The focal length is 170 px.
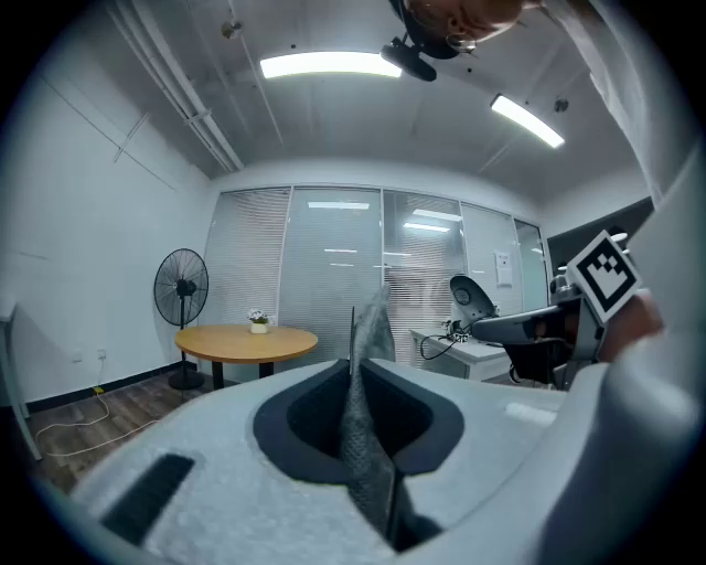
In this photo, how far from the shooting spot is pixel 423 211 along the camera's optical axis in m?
1.94

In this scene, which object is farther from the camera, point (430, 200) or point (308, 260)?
point (430, 200)

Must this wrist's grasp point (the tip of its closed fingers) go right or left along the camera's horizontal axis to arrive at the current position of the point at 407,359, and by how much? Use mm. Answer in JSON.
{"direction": "right", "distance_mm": 587}

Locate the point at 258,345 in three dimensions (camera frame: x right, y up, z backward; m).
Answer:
(-0.548, -0.392, -0.851)

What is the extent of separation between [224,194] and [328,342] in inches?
94.27

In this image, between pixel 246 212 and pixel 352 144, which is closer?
pixel 246 212

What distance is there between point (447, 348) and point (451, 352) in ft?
0.14

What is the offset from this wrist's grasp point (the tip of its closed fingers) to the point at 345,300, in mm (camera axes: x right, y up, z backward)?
(-86, -179, -1614)

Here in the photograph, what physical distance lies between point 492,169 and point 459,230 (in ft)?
5.79

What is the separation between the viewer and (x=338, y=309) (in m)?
1.71

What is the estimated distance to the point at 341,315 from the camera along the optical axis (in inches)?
67.01

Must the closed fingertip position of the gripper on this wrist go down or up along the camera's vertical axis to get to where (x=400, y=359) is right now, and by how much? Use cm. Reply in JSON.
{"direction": "down", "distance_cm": 82.6}

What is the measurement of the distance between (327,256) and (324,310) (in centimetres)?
57.9

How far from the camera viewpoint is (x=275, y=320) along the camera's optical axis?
164.9 centimetres

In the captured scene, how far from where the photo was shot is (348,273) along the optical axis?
69.47 inches

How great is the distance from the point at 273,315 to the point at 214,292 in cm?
83.8

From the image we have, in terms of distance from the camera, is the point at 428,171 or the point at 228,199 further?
the point at 428,171

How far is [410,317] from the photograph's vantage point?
1.74 m

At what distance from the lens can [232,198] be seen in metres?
1.82

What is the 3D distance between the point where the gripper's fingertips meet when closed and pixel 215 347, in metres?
1.00

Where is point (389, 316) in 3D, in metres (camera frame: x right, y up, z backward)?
(0.392, -0.403, -1.727)

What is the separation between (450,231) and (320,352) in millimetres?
2144

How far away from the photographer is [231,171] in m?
1.84

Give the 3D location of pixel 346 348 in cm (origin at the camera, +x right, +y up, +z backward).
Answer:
(-6.6, -73.1, -166.3)

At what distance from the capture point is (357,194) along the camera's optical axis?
75.25 inches
